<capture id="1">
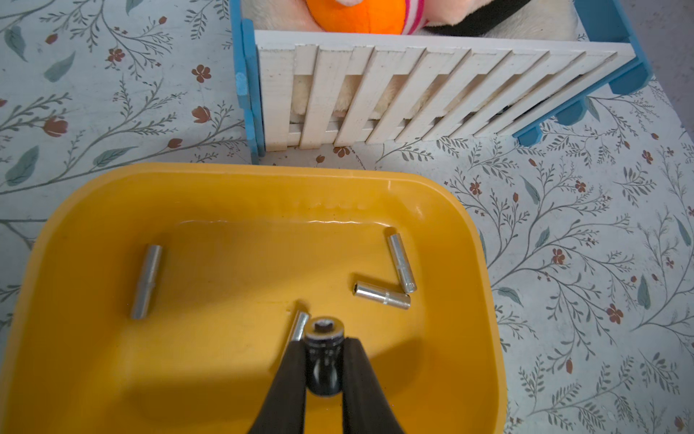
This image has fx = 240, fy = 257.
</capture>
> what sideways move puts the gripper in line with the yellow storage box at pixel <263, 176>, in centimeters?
Left: 3.8 cm
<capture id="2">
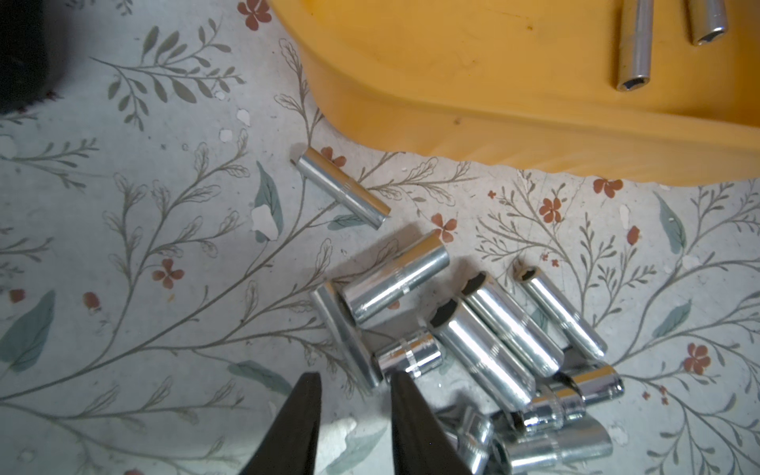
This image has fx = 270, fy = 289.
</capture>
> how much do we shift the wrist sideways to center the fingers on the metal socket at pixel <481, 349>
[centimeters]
Right: 5.0 cm
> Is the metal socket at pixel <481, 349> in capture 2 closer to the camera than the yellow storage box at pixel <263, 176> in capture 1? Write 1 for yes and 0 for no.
1
